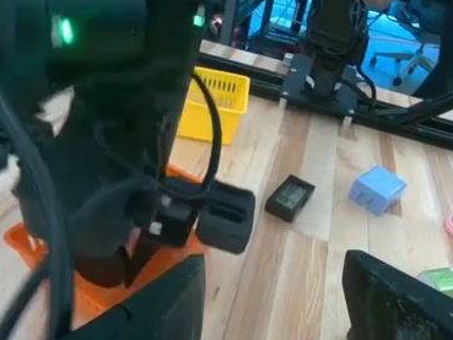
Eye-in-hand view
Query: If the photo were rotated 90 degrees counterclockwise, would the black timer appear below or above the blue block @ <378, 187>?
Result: below
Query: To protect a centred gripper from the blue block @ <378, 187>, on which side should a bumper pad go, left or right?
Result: right
